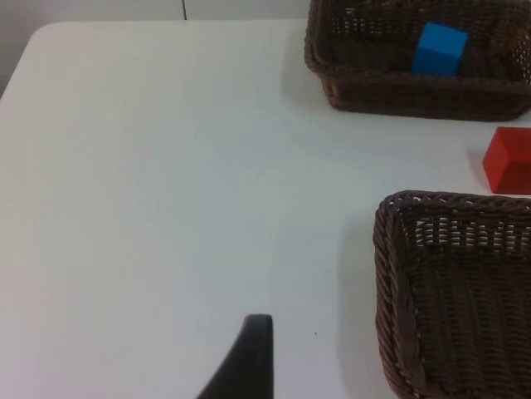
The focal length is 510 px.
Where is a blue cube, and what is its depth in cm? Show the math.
Position in the image: (439, 51)
Edge pixels: (417, 46), (460, 58)
Size in pixels = sqrt((460 - 417)**2 + (58 - 46)**2) = 45 px
True size ~ 4.9 cm
Distance = focal length * true size / size in pixels = 510 * 4.9 / 45 = 55.5 cm
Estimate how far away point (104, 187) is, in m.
0.530
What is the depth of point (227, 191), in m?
0.528
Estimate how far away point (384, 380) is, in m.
0.399
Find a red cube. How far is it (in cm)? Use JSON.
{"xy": [508, 160], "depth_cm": 49.8}
